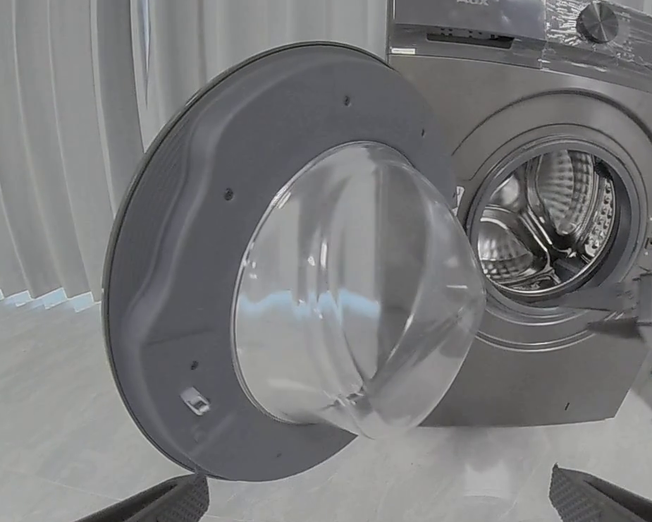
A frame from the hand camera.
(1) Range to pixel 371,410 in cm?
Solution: 27.6 centimetres
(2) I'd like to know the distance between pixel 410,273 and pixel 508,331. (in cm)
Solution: 41.1 centimetres
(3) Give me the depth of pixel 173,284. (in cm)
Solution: 23.7 centimetres
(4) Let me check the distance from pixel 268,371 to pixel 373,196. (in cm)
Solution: 16.7 centimetres
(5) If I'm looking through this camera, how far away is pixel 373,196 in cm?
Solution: 30.6 centimetres
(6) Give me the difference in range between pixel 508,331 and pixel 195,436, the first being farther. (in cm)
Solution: 34.1 centimetres
